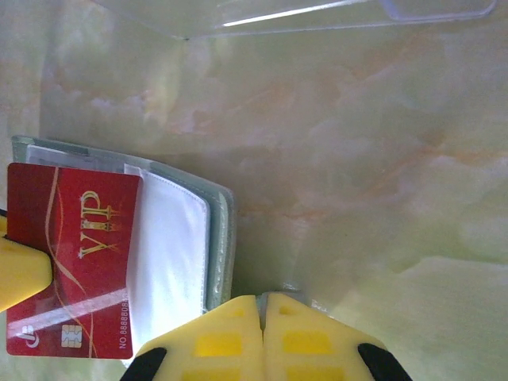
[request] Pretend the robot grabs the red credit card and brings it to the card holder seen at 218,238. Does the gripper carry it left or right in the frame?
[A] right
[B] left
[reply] A
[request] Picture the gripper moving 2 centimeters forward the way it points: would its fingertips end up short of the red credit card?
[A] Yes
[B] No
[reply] A
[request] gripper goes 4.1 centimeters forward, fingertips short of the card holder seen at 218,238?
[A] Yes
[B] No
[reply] B
